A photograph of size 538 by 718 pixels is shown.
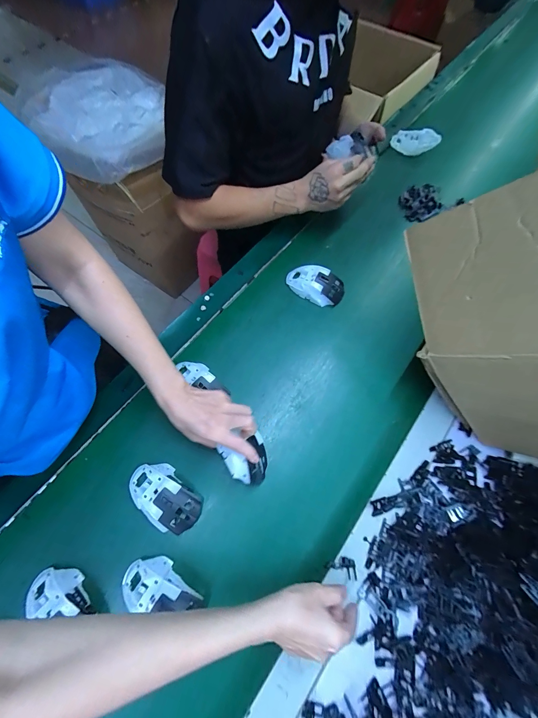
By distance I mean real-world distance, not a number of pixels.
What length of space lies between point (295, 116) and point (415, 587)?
781 millimetres

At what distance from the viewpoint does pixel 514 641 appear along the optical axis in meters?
0.360

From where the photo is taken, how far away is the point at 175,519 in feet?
1.355

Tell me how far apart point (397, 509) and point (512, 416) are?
0.203 m

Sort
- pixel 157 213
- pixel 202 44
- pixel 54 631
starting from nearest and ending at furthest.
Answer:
1. pixel 54 631
2. pixel 202 44
3. pixel 157 213

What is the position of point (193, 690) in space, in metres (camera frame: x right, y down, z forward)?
(-0.127, 0.558, 0.489)

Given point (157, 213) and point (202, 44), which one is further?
point (157, 213)

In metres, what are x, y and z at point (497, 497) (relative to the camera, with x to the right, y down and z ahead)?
(0.342, 0.207, 0.434)

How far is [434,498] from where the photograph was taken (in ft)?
1.443

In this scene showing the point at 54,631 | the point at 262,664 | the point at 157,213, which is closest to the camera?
the point at 54,631

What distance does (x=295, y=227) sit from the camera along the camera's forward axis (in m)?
0.644

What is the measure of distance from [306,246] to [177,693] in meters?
0.862

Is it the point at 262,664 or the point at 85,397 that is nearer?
the point at 85,397

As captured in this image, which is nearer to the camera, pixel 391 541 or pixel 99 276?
pixel 99 276

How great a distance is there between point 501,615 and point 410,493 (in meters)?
0.164

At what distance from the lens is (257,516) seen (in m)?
0.456

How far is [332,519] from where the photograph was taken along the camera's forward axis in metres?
0.443

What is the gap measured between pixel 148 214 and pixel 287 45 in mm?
843

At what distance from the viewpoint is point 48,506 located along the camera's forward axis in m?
0.442

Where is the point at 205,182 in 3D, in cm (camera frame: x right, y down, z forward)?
(-11.2, -31.2, 51.5)

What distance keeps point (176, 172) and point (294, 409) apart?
0.441 metres

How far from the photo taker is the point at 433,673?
365mm

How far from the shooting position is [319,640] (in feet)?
1.002
